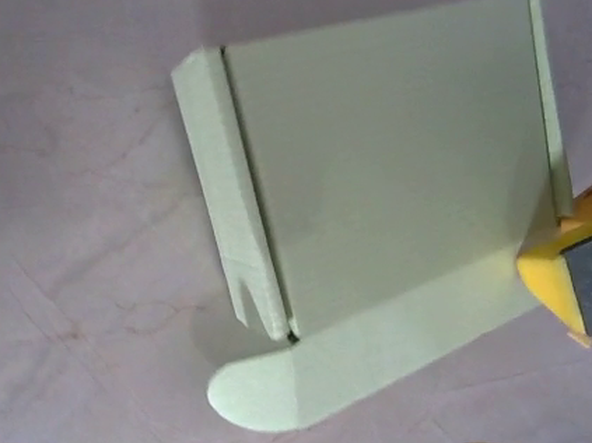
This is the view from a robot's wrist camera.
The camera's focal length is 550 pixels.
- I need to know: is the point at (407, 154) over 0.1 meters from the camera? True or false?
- true
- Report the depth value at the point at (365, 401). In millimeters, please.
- 252 millimeters
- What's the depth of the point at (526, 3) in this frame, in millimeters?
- 246 millimeters
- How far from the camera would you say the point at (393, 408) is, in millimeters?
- 259 millimeters
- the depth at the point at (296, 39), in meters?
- 0.190 meters
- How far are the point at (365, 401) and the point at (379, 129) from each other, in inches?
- 4.9 inches
